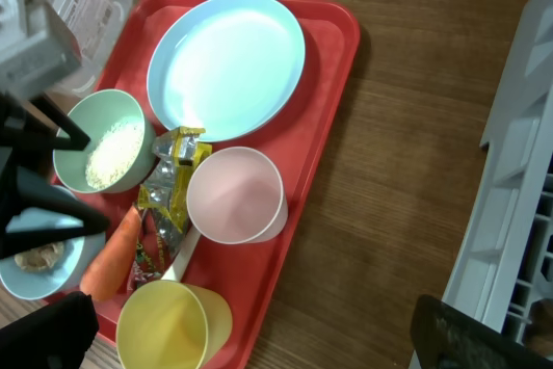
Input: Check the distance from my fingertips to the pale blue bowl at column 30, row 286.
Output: Around 359 millimeters to the pale blue bowl.
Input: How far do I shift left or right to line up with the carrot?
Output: Close to 139 millimeters to the left.
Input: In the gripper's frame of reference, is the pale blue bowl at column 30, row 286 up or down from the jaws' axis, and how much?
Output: The gripper should go 174 millimeters down.
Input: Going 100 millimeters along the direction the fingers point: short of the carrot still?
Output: yes
